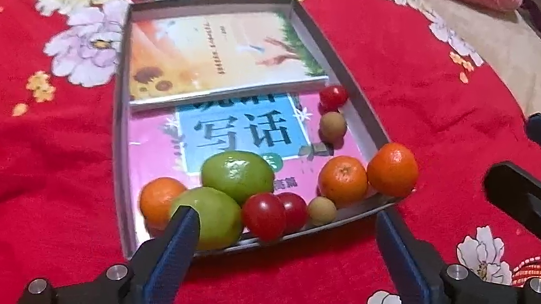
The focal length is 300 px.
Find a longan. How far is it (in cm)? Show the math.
Pixel: (332, 125)
Opposite edges: (333, 111), (333, 143)
Size in the image = 143 − 111 = 32 px
Physical size ≈ 2.9 cm
Distance = focal length × physical size ÷ size in the image = 300 × 2.9 ÷ 32 = 27.2 cm
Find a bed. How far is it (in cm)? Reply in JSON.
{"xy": [517, 52], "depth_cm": 56.4}
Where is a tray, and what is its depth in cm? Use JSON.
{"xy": [121, 140], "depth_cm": 21.8}
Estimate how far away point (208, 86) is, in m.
0.277
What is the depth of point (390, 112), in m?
0.325
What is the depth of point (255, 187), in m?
0.203
